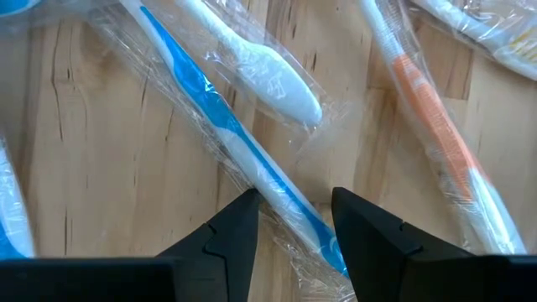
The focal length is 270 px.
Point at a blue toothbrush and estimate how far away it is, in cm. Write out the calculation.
Position in the image: (294, 208)
Edges: (224, 145), (244, 127)
Apparent size = sqrt((244 - 224)^2 + (145 - 127)^2) = 27 px
Actual size ≈ 1.0 cm
Depth = focal length * actual size / apparent size = 270 * 1.0 / 27 = 10.0 cm
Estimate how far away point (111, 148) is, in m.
0.108
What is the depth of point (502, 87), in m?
0.112
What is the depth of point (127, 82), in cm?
10.8
